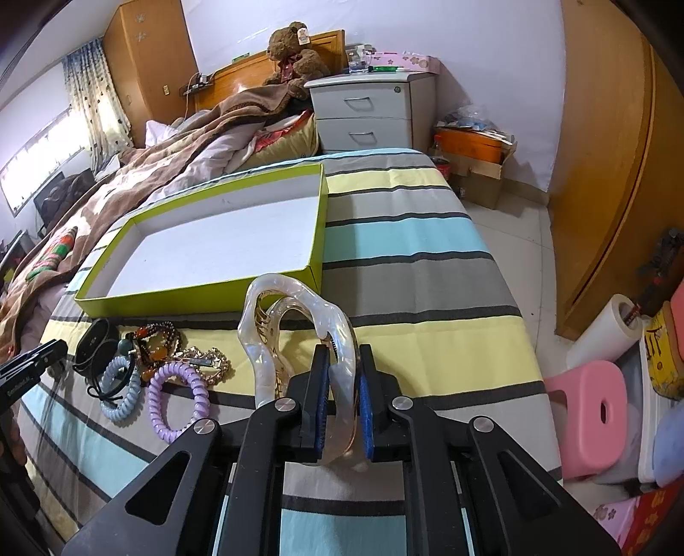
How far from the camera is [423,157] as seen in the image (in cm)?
30.0

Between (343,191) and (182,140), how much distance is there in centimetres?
115.4

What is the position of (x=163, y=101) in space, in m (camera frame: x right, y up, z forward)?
(-1.404, 1.477, 1.327)

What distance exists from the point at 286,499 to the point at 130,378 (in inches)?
5.26

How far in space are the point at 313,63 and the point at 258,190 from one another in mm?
1018

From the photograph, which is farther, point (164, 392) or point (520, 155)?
point (520, 155)

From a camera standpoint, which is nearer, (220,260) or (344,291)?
(344,291)

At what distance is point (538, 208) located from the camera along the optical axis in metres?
0.99

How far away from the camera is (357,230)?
0.21 metres

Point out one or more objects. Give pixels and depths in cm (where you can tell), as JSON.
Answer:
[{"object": "grey nightstand", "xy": [368, 111], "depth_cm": 77.2}, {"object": "empty lime-green box", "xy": [205, 295], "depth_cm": 16.3}, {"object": "pink stool", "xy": [594, 406]}, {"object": "paper roll", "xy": [607, 338]}]

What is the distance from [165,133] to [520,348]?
207.5 cm

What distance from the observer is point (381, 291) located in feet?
0.55

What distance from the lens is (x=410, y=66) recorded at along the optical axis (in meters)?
0.77

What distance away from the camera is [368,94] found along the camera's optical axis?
71.8 cm

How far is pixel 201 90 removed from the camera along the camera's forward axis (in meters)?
1.44

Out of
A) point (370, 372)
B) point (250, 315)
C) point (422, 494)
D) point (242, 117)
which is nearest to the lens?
point (422, 494)

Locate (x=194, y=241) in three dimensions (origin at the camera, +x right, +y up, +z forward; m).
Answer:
(-0.151, 0.048, 0.242)

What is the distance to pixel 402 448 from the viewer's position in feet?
0.20
